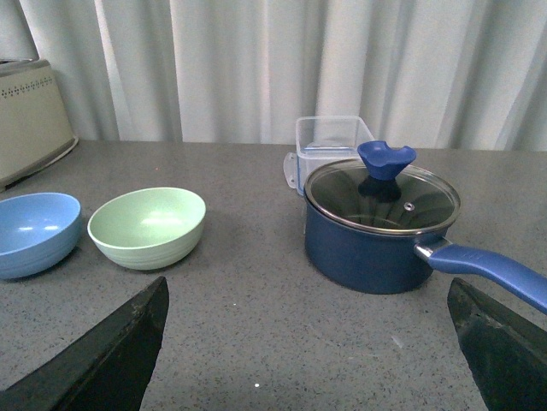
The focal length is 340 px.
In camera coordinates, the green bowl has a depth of 45.9cm.
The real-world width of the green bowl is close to 12.8cm.
